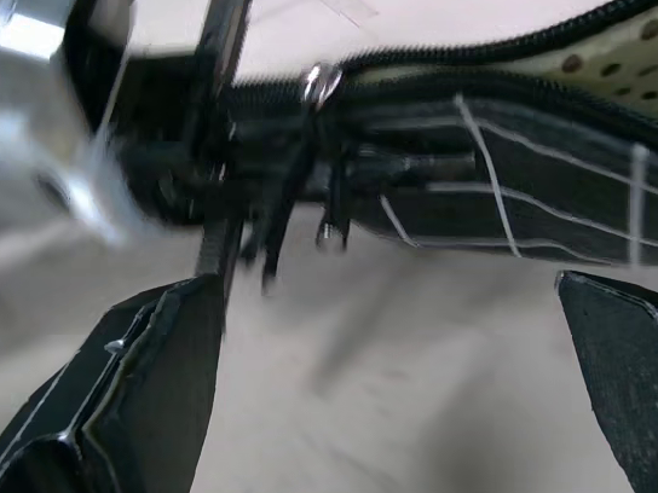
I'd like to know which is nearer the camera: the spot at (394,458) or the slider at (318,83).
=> The slider at (318,83).
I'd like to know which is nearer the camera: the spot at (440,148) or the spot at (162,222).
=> The spot at (440,148).
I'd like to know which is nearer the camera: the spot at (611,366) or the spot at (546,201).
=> The spot at (611,366).
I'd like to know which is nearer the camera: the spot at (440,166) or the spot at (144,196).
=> The spot at (440,166).
